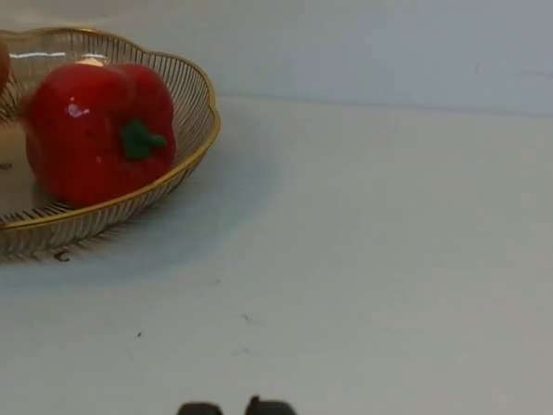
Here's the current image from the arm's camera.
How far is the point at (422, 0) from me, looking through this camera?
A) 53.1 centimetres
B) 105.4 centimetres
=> A
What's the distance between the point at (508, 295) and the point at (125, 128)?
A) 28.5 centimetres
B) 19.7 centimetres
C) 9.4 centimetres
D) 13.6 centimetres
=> B
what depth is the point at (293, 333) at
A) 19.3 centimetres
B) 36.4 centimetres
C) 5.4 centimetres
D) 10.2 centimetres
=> B
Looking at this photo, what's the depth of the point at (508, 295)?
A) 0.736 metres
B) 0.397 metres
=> B
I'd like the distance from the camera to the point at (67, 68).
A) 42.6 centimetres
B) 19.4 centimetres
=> A
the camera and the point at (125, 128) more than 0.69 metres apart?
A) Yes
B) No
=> B
